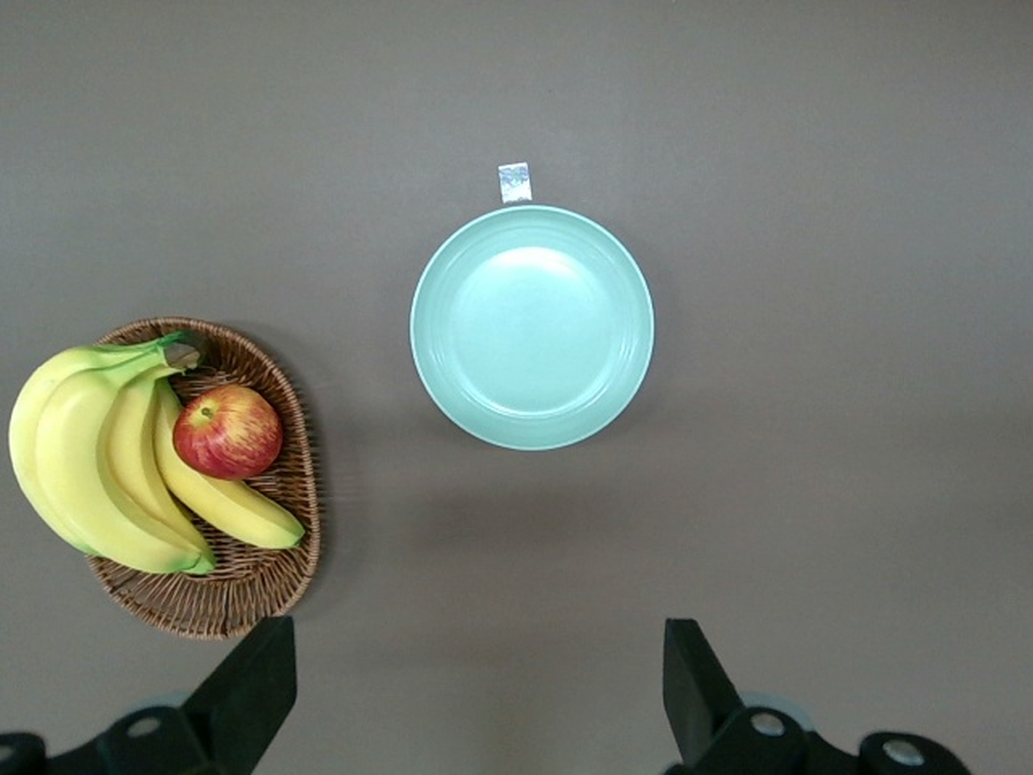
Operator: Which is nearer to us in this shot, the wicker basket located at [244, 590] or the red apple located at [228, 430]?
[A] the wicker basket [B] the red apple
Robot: [B]
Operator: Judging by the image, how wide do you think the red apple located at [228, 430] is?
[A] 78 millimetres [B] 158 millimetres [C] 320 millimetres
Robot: [A]
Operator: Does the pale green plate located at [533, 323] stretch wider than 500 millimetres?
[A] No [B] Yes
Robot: [A]
